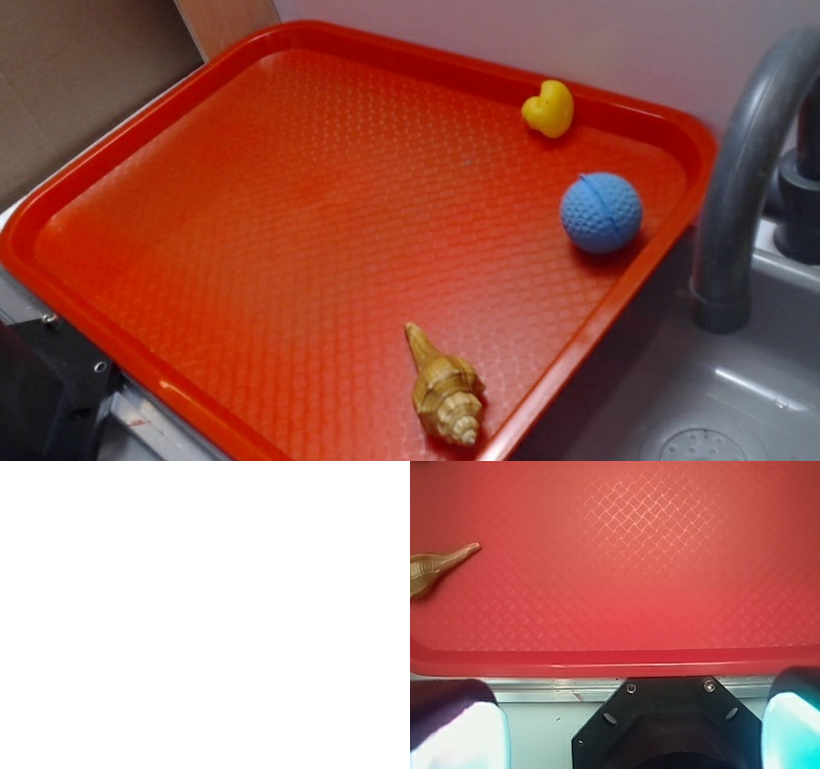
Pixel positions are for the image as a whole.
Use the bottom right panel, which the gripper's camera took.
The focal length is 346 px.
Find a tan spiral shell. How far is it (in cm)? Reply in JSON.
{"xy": [426, 573], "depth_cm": 26.7}
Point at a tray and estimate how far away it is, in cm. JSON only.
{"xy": [642, 509], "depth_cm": 28.6}
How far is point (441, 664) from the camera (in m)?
0.270
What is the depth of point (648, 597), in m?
0.280
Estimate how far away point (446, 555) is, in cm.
27.6
